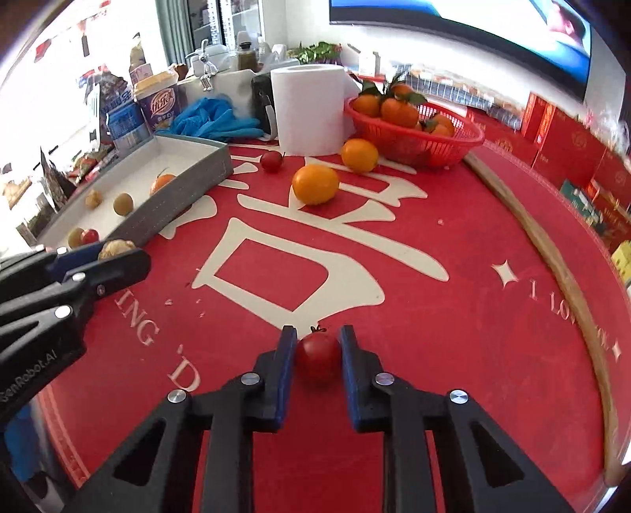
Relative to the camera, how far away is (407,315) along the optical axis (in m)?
0.137

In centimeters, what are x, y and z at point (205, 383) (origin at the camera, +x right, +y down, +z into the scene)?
(-6.2, 6.3, 11.5)

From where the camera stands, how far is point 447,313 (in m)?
0.135

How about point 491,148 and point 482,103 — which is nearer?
point 491,148

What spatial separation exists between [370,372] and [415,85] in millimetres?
1563

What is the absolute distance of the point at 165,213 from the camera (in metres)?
0.186

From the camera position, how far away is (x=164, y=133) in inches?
11.52

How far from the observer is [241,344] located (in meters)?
0.129

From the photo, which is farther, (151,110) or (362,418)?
(151,110)

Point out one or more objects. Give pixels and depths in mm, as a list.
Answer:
- tomato [318,357]: 107 mm

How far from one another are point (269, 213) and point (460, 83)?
1.528 meters

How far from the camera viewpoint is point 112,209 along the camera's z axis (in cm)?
22.0

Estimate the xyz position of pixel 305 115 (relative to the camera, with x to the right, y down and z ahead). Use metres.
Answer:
(-0.012, -0.157, 0.212)

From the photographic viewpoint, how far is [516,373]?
0.106 m

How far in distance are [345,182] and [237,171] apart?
0.119m

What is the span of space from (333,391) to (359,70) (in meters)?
1.873

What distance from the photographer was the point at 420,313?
13.6cm

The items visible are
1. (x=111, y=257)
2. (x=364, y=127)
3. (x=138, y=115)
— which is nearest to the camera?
(x=111, y=257)
